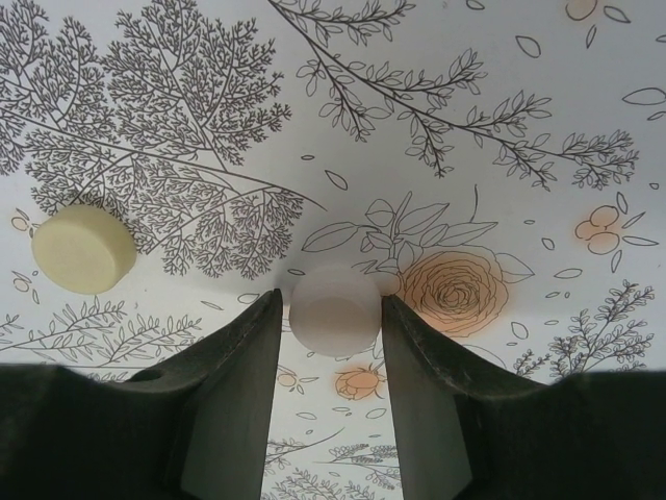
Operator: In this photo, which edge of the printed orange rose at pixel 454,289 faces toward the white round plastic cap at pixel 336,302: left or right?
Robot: left
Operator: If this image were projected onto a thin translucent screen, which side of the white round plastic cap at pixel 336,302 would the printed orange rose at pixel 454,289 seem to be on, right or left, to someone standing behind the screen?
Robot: left
